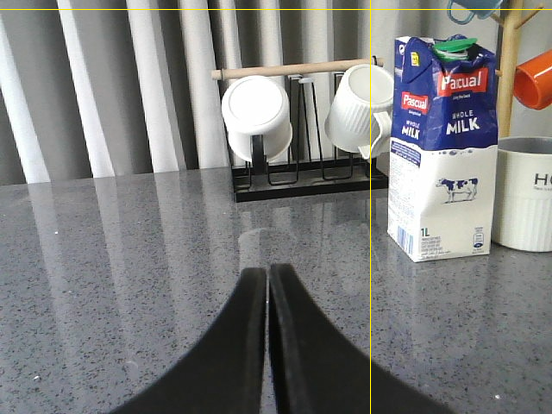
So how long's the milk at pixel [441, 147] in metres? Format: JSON {"answer_m": 0.19}
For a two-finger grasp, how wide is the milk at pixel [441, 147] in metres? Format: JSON {"answer_m": 0.10}
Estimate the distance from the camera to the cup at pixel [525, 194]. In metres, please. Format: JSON {"answer_m": 0.38}
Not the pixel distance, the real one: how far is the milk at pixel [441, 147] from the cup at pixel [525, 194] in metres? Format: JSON {"answer_m": 0.10}
